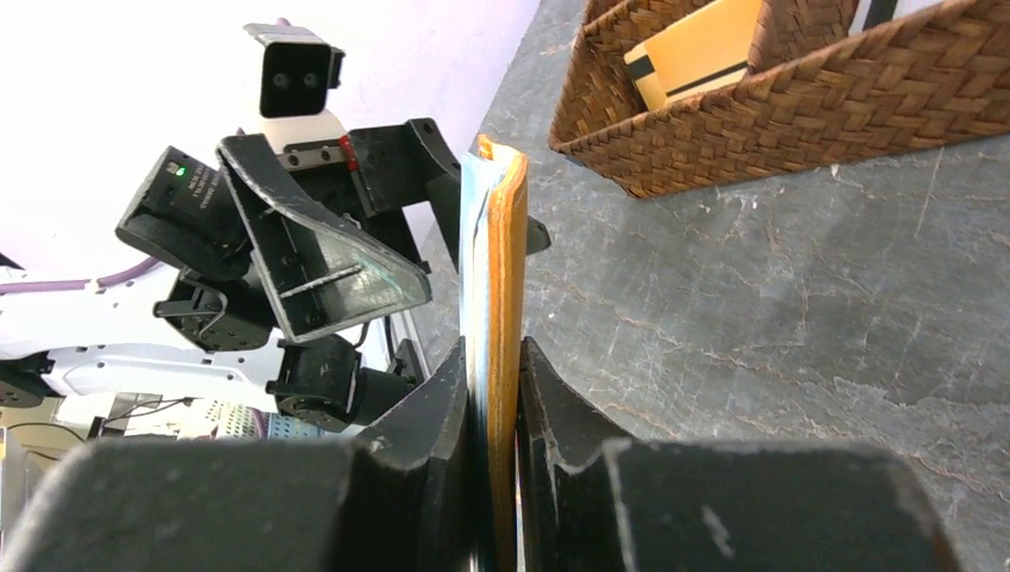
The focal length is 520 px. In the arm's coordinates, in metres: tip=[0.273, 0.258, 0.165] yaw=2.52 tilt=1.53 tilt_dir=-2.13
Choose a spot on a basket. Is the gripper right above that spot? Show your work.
Basket: pixel (899, 88)
Going straight down, the gripper lands at: (793, 445)
Error right in the image ≈ 0.101 m
Error up in the image ≈ 0.094 m
Image right, in the arm's axes = (cos(yaw), sin(yaw)) = (cos(2.52), sin(2.52)) = (-0.813, 0.582)
Image up, in the arm's axes = (-sin(yaw), cos(yaw)) = (-0.582, -0.813)
Move = error right × image right + error up × image up = 0.101 × (-0.813, 0.582) + 0.094 × (-0.582, -0.813) = (-0.137, -0.018) m
Goal = tip + move = (0.273, 0.258) + (-0.137, -0.018) = (0.136, 0.240) m
Length of the move = √((-0.137)² + (-0.018)²) = 0.138 m
Lined up (within 0.02 m)? 0.138 ≥ 0.02, so no
